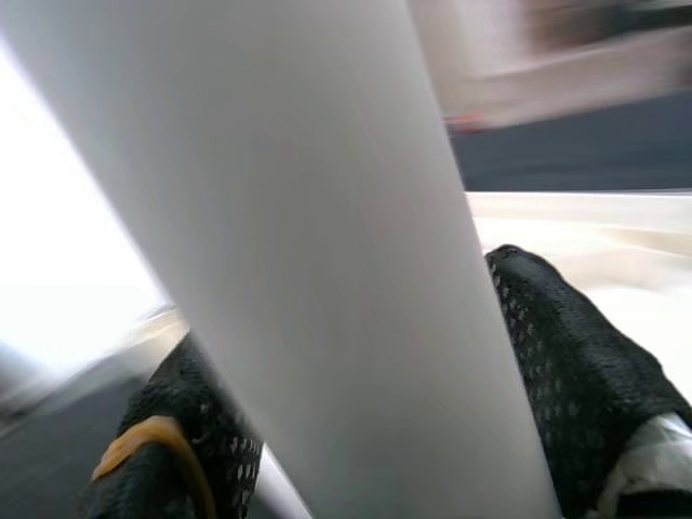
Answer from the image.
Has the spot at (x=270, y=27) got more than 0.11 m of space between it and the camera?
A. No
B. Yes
A
